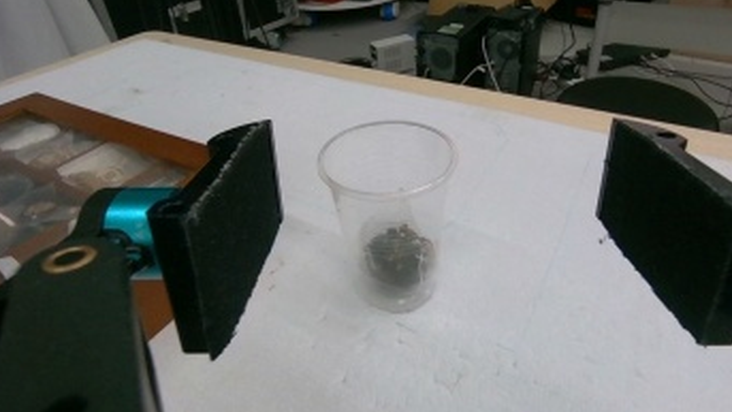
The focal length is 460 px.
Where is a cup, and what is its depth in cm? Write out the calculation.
Position in the image: (389, 159)
Edge pixels: (387, 122), (387, 310)
Span in pixels = 310 - 122 = 188 px
Actual span ≈ 10.7 cm
Depth = focal length × actual span / span in pixels = 460 × 10.7 / 188 = 26.2 cm
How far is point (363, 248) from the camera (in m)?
0.237
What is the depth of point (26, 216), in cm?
26.8
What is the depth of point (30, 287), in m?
0.062
